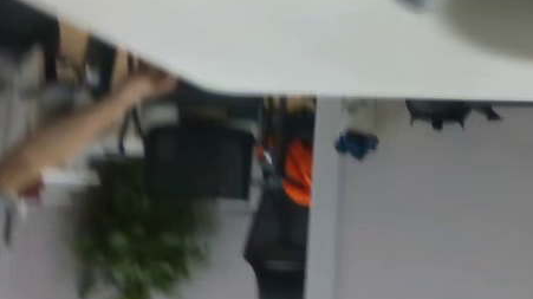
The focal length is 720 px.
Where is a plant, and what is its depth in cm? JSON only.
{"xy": [141, 244], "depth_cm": 377.9}
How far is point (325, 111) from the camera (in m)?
1.56
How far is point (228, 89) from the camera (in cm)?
68.8
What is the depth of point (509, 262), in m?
1.41
